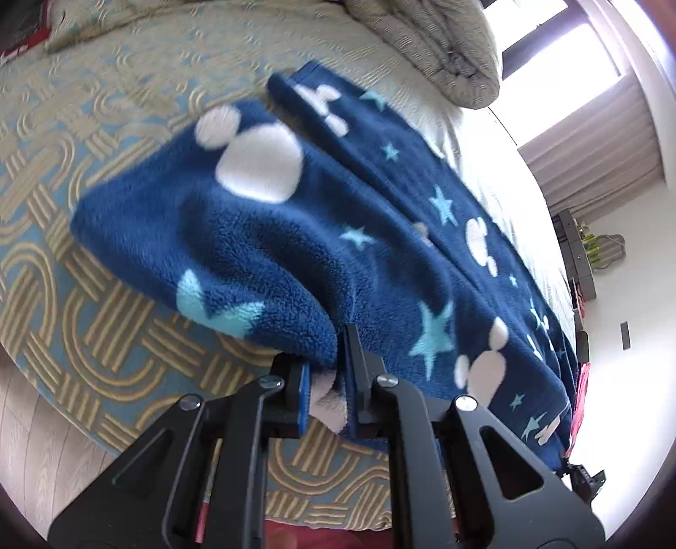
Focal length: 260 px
<question>how far is it the surface at 204,174 to the pants near 296,236
Tell me briefly.</question>
<answer>Roughly 65 millimeters.</answer>
<question>how far is it the bed near 106,320 to the surface at 447,439
Tell me briefly.</question>
<answer>Roughly 154 millimeters.</answer>
<question>how far is it the surface at 391,392 to the surface at 230,356
Tell me briefly.</question>
<answer>Roughly 88 millimeters.</answer>
